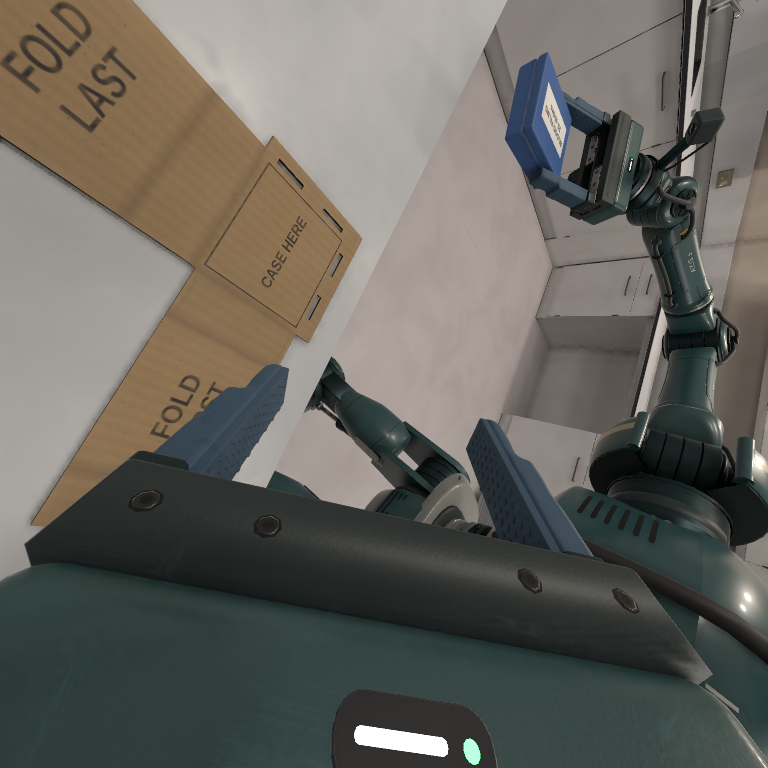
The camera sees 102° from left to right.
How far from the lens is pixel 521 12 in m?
1.599

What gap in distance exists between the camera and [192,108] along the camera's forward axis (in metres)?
0.191

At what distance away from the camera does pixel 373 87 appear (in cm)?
28.3

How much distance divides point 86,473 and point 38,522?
0.101 feet

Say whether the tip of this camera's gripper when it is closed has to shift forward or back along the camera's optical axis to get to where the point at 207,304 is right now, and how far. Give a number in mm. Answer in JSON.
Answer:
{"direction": "forward", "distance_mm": 61}

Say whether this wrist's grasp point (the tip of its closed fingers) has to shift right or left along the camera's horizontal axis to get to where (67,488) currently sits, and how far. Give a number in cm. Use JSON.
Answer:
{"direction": "left", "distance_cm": 18.1}

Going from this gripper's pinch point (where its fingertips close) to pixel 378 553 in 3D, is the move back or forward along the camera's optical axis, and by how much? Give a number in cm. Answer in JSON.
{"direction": "back", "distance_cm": 9.7}

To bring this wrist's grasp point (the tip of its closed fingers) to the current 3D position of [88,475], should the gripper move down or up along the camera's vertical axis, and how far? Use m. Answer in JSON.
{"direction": "down", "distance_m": 0.041}

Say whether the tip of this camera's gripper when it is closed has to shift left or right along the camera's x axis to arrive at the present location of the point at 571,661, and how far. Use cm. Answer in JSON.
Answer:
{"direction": "right", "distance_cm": 3.0}

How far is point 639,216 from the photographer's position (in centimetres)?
44.7

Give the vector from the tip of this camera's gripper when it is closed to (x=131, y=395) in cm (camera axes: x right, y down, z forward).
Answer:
(-15.6, -0.6, 3.9)

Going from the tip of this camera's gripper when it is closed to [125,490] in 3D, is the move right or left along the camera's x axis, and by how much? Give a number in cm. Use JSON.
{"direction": "left", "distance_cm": 4.4}

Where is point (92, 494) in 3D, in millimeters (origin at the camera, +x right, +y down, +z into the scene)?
(-48, 18, 51)

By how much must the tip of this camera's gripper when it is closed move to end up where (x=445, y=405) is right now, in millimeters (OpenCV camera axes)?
(417, 132, 1926)

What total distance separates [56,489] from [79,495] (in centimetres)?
1.1

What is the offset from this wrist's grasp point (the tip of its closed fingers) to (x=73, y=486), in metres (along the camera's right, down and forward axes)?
(-0.180, 0.047, 0.026)

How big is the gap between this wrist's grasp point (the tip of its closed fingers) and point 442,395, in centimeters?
192.4

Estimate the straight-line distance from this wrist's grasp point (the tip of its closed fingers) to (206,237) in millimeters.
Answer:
172

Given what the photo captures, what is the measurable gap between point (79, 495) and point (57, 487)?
0.011m

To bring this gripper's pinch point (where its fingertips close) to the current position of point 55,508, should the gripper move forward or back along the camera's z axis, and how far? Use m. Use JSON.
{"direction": "forward", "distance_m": 0.023}
